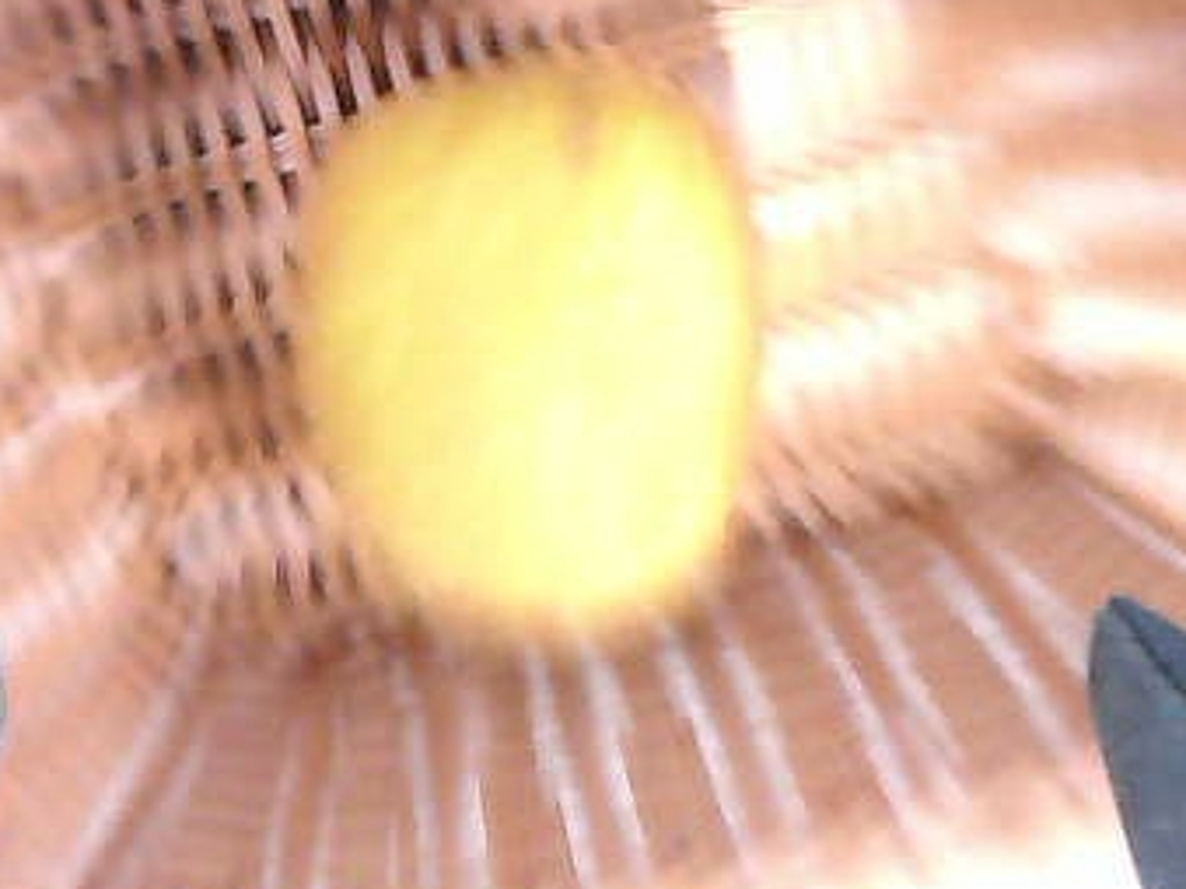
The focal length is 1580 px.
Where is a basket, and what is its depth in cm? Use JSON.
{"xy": [1051, 134], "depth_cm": 20.0}
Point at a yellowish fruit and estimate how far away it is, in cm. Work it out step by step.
Location: (526, 344)
Opposite edges: (528, 61), (528, 638)
Apparent size = 638 - 61 = 577 px
Actual size ≈ 7.0 cm
Depth = focal length * actual size / apparent size = 1580 * 7.0 / 577 = 19.2 cm
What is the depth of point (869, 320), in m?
0.225
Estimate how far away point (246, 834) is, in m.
0.213
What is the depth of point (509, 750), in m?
0.215
